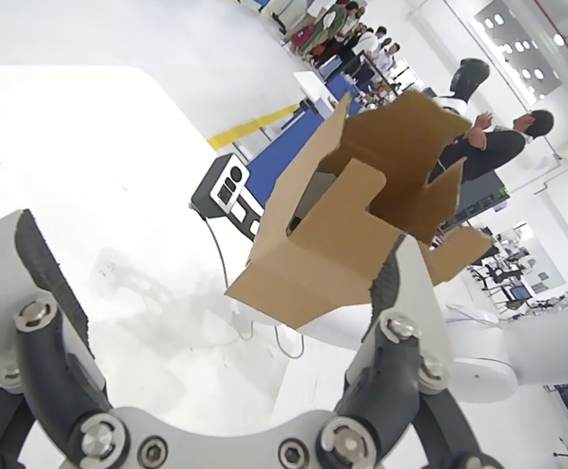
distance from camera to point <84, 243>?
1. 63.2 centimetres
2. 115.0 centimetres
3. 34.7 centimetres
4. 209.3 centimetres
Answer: 3
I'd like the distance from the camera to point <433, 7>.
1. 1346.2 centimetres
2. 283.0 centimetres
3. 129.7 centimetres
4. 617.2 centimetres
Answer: 4
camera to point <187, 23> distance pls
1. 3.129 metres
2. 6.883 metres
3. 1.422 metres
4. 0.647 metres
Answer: 1
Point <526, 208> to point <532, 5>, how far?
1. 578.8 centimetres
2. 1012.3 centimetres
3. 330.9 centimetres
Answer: 3
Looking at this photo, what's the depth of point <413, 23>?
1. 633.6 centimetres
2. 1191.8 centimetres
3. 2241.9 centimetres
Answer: 1
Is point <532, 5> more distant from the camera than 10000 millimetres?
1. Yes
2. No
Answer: 2
